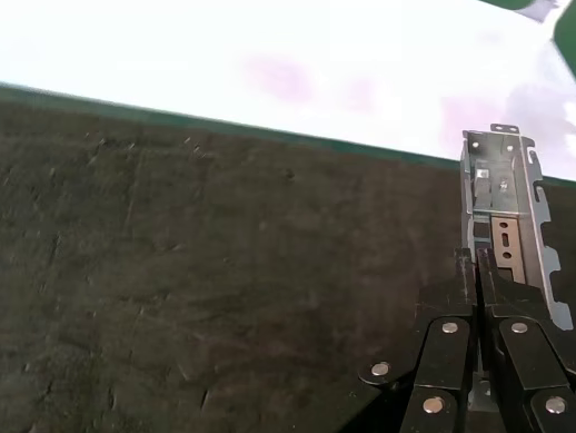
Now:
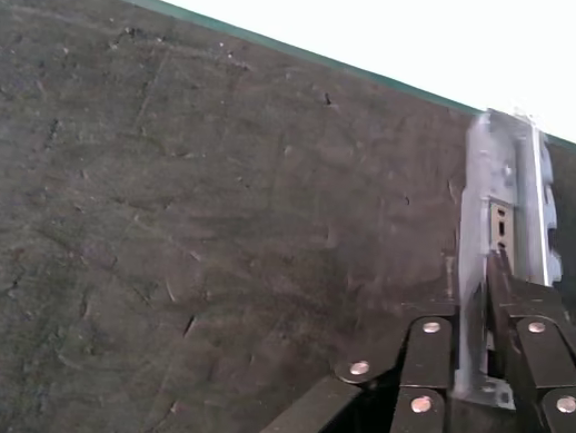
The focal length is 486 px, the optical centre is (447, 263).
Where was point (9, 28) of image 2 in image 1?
[0, 160]
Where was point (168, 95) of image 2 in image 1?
[149, 195]
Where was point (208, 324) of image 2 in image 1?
[220, 394]
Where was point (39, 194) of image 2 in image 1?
[53, 306]
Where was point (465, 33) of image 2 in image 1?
[403, 69]
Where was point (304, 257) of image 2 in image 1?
[292, 320]
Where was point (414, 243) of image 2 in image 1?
[386, 290]
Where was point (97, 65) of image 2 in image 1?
[82, 179]
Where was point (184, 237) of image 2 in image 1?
[185, 322]
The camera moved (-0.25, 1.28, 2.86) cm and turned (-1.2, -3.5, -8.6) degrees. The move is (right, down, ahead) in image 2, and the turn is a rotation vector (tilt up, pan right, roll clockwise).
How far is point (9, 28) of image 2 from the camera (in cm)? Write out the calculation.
Same point in image 1: (0, 160)
Lens distortion: small
Without the rotation = (0, 160) rotated by (1.2, 3.5, 8.6) degrees = (69, 94)
Shift in y = 94 − 28 = 66 px
Pixels from centre = 94 − 263 = -169 px
Depth = (focal length × move down − pixels from centre × move ahead) / shift = (486 × 1.28 − (-169) × 2.86) / 66 = (622.08 − (-483.34)) / 66 = 1105.42 / 66 = 16.7 cm
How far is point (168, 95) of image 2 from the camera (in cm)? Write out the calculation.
Same point in image 1: (149, 195)
Lens distortion: small
Without the rotation = (149, 195) rotated by (1.2, 3.5, 8.6) degrees = (201, 147)
Shift in y = 147 − 95 = 52 px
Pixels from centre = 147 − 263 = -116 px
Depth = (focal length × move down − pixels from centre × move ahead) / shift = (486 × 1.28 − (-116) × 2.86) / 52 = (622.08 − (-331.76)) / 52 = 953.84 / 52 = 18.3 cm
